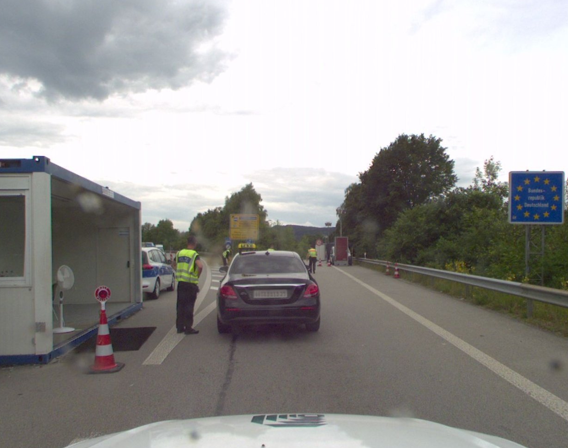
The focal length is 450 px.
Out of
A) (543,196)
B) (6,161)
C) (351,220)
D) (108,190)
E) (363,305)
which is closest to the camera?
(6,161)

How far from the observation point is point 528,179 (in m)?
12.9

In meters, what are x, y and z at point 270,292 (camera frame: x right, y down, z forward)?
(-0.22, 1.12, 7.26)

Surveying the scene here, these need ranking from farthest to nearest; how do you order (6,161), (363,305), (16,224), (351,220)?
1. (351,220)
2. (363,305)
3. (16,224)
4. (6,161)

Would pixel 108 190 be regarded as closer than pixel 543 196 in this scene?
Yes

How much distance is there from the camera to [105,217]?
1190cm

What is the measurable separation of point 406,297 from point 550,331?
5777 mm

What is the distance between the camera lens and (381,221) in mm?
42045

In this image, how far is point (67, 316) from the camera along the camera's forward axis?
31.1 feet

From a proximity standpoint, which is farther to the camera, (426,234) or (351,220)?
(351,220)

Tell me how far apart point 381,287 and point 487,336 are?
31.9ft

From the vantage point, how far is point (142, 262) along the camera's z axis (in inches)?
476

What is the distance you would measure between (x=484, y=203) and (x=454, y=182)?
60.8ft

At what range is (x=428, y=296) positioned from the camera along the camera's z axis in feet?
45.0

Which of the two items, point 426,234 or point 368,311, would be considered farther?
point 426,234

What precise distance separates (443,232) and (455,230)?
0.70 m

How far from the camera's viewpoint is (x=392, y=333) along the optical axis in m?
7.74

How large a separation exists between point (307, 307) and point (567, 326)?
502cm

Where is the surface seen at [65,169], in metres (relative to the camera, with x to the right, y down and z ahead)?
(-3.32, -0.80, 6.83)

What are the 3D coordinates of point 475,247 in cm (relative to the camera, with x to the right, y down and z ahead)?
(828, 105, 1935)

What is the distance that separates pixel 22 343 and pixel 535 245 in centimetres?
1613

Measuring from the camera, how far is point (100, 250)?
11910 mm

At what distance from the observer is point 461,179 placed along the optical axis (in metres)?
41.5
